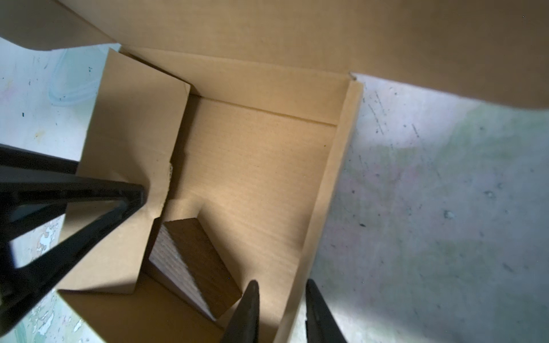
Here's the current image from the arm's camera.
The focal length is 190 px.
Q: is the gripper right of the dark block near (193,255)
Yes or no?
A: yes
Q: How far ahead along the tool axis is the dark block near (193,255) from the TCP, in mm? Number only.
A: 30
